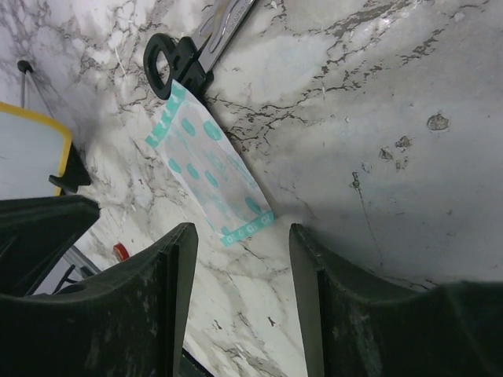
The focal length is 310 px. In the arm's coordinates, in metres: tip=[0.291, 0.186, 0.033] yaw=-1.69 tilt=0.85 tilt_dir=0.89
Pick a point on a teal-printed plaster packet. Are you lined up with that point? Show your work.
Teal-printed plaster packet: pixel (187, 137)
Going straight down, the gripper lands at: (267, 216)
Gap right in the picture ≈ -0.058 m
Gap up in the picture ≈ 0.032 m
Picture right, in the arm's axes = (cos(yaw), sin(yaw)) = (cos(-1.69), sin(-1.69)) = (-0.119, -0.993)
Picture up, in the arm's axes = (-sin(yaw), cos(yaw)) = (0.993, -0.119)
Move = gap right × picture right + gap up × picture up = -0.058 × (-0.119, -0.993) + 0.032 × (0.993, -0.119) = (0.039, 0.054) m
Goal = tip + move = (0.291, 0.186) + (0.039, 0.054) = (0.330, 0.240) m
Length of the move = √(0.039² + 0.054²) = 0.067 m
Lined up (within 0.02 m)? 0.067 ≥ 0.02, so no
